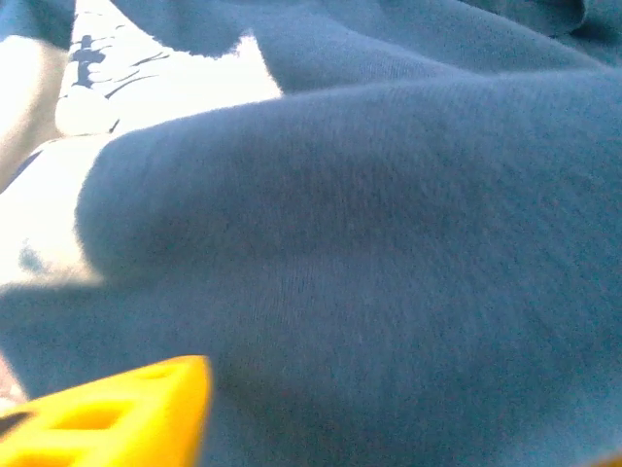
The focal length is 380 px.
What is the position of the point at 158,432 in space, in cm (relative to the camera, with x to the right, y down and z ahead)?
(-2.8, 3.5, 6.8)

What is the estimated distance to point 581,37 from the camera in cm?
20.6

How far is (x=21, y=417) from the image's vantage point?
0.063 meters

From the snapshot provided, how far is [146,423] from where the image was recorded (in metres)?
0.064

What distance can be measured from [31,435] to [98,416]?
0.014 meters

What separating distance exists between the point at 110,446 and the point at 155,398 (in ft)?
0.044

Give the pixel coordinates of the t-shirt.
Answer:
[389,214]

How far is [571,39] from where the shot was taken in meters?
0.205

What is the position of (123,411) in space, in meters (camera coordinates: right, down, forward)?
(-0.036, 0.033, 0.071)

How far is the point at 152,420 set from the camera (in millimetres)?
65

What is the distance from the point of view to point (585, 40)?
207 mm

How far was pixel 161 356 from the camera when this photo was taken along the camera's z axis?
106 mm

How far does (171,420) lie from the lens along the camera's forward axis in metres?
0.073
